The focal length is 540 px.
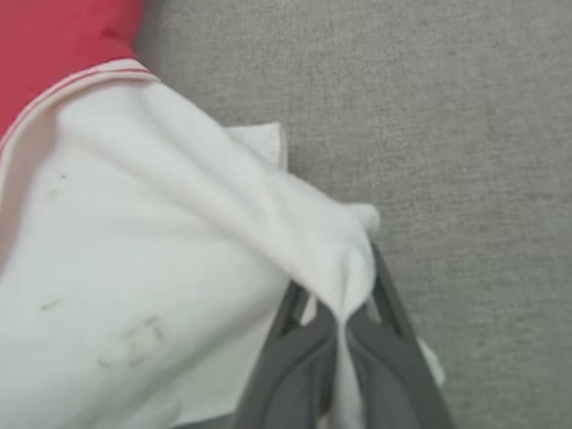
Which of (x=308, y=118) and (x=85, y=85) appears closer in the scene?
(x=85, y=85)

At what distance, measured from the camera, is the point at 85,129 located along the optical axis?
13.9cm

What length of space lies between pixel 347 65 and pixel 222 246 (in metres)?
0.112

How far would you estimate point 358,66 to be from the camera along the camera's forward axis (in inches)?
7.93

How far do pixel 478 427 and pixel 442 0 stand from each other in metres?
0.167

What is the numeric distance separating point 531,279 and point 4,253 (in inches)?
5.32

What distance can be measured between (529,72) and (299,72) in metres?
0.084

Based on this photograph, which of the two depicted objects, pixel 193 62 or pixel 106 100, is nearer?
pixel 106 100

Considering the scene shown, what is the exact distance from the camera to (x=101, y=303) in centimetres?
11.9

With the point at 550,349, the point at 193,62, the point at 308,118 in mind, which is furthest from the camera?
the point at 193,62

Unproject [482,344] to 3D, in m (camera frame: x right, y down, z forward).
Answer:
(0.052, 0.034, 0.138)

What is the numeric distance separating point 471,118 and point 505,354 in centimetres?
8.1

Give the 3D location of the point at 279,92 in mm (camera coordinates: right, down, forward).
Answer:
(-2, -46, 201)

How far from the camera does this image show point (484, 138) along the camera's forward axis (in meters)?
0.172

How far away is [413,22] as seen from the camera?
21.2 cm

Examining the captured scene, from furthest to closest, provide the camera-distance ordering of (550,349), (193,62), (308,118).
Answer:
(193,62)
(308,118)
(550,349)

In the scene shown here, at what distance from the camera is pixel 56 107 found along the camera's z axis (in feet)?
0.484

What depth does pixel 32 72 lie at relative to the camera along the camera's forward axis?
23.2cm

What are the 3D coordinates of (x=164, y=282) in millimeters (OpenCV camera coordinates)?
(-26, 15, 118)

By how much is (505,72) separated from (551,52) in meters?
0.021

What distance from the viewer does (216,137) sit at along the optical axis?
13.1cm

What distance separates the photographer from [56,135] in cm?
14.6
